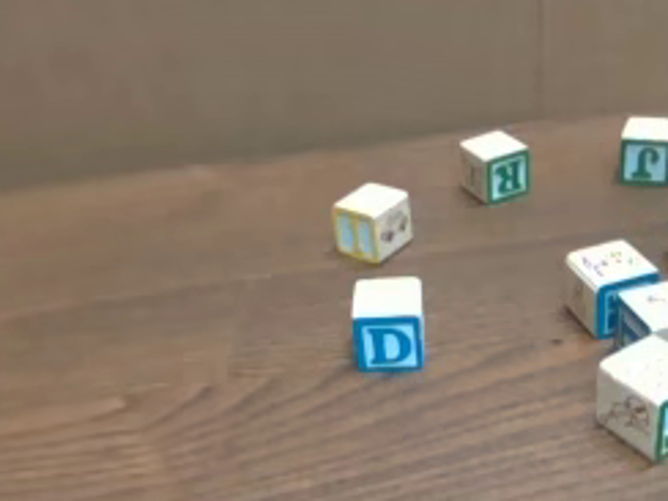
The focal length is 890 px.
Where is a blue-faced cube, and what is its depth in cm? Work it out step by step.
Location: (387, 299)
Edges: (390, 280), (390, 370)
Span in the image = 370 - 280 = 90 px
Physical span ≈ 4.0 cm
Distance from the camera = focal length · physical span / span in the image = 890 · 4.0 / 90 = 39.6 cm
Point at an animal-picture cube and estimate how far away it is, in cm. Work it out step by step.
Location: (611, 266)
Edges: (576, 314), (630, 245)
Span in the image = √((630 - 576)² + (314 - 245)²) = 88 px
Physical span ≈ 4.0 cm
Distance from the camera = focal length · physical span / span in the image = 890 · 4.0 / 88 = 40.5 cm
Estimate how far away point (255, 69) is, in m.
0.610
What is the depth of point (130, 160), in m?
0.644
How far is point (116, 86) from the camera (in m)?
0.614
